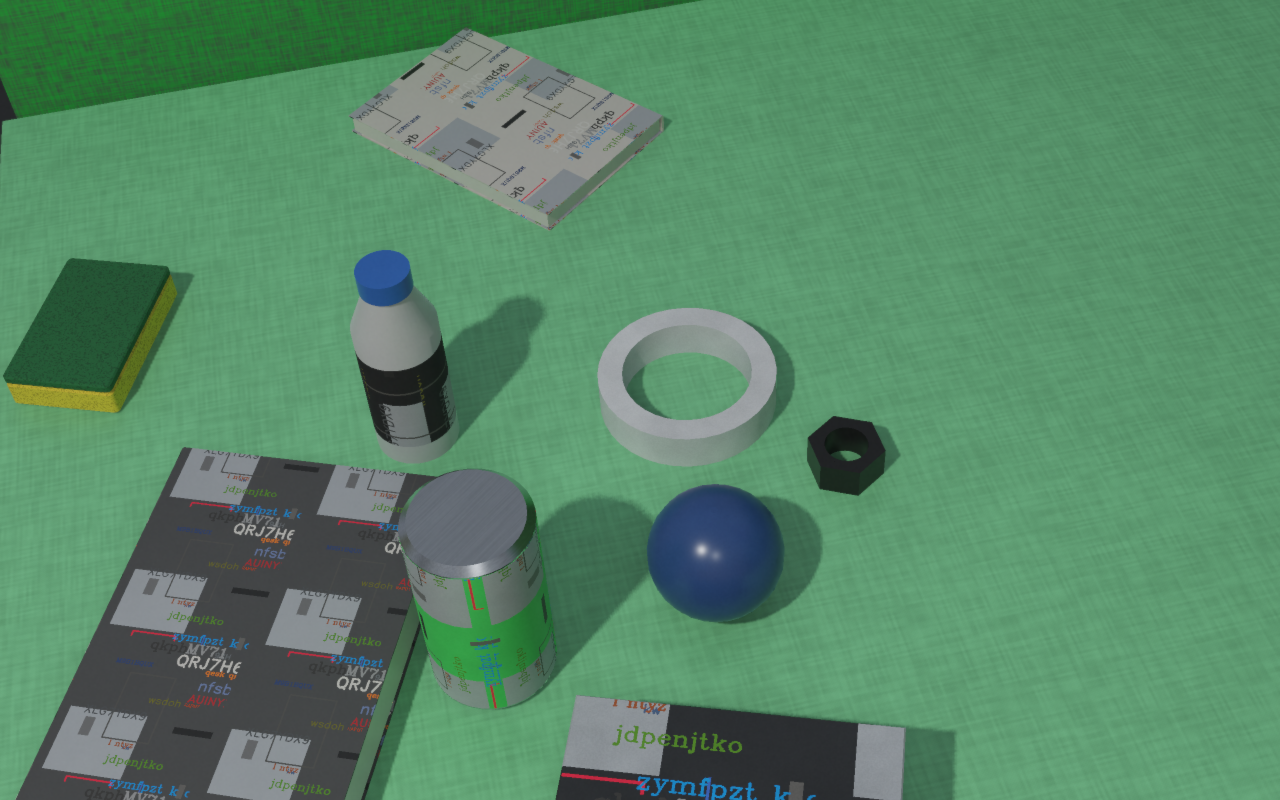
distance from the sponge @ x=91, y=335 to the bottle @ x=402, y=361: 23.5 centimetres.
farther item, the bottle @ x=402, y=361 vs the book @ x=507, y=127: The book.
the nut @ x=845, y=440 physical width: 4.4 centimetres.
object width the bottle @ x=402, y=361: 4.7 centimetres.
